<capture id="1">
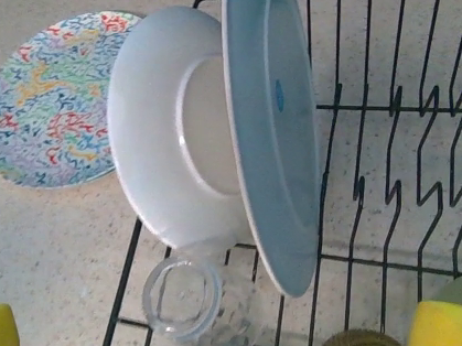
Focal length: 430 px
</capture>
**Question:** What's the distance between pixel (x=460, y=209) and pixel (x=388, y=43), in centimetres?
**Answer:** 19cm

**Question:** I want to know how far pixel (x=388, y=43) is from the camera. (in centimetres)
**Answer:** 47cm

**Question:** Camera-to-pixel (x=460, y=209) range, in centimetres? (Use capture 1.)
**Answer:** 38cm

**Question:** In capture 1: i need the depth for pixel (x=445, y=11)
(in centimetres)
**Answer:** 47cm

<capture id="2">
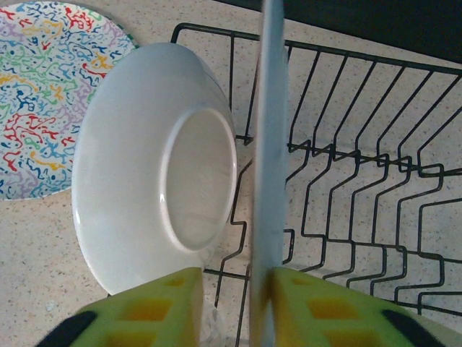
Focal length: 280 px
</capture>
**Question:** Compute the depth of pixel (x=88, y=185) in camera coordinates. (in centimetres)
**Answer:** 14cm

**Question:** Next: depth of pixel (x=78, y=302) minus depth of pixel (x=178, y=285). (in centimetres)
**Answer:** 21cm

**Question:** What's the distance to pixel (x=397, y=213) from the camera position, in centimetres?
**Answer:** 33cm

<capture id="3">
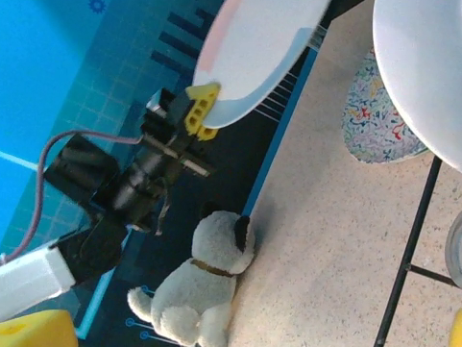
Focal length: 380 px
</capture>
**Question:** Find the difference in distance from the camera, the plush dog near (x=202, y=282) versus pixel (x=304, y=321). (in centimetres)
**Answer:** 17cm

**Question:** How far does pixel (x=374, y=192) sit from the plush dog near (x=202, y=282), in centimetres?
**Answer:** 33cm

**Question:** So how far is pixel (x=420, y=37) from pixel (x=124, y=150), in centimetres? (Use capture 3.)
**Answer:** 65cm

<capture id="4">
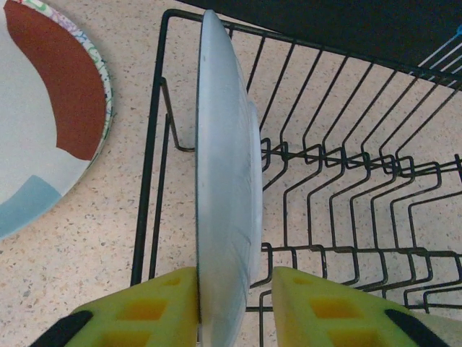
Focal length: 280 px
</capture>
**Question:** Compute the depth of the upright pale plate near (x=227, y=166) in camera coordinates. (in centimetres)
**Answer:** 8cm

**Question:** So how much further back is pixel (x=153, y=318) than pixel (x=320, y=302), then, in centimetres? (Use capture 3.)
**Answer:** 20cm

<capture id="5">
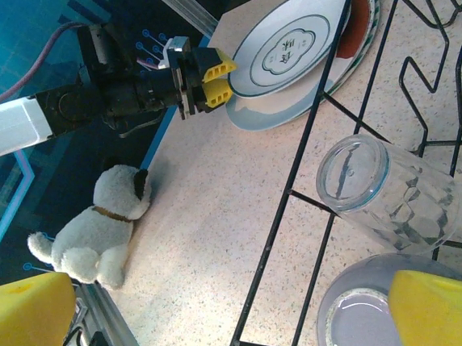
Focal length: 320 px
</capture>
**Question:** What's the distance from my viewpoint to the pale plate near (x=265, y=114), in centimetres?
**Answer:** 46cm

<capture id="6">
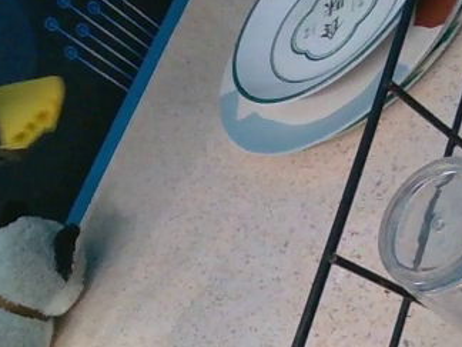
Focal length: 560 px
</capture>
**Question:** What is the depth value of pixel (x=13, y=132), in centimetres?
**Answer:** 43cm

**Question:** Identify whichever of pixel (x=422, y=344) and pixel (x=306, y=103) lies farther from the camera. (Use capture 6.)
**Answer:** Pixel (x=306, y=103)

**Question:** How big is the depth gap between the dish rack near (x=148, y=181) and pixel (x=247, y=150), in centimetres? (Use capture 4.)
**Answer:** 6cm

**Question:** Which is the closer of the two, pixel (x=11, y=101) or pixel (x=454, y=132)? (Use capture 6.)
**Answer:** Pixel (x=454, y=132)

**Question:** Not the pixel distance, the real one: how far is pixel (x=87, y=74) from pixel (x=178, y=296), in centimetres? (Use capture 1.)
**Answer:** 34cm

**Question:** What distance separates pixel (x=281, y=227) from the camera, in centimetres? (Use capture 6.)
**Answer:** 44cm

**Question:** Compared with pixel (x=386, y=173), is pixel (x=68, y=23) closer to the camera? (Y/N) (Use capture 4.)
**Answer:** Y

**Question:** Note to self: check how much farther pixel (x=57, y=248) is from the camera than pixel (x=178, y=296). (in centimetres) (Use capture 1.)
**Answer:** 14cm

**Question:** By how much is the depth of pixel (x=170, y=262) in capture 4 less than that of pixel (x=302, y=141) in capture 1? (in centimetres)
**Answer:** 6cm

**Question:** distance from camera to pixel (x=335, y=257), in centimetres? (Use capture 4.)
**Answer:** 30cm

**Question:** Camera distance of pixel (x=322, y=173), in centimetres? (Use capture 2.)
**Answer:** 33cm

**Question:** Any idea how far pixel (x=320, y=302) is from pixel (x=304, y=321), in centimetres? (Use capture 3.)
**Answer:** 4cm

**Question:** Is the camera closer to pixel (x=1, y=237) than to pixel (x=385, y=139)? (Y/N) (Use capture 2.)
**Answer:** Y

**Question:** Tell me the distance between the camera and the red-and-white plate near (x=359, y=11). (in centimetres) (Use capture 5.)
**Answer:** 40cm

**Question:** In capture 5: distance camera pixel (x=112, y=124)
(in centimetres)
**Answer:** 45cm

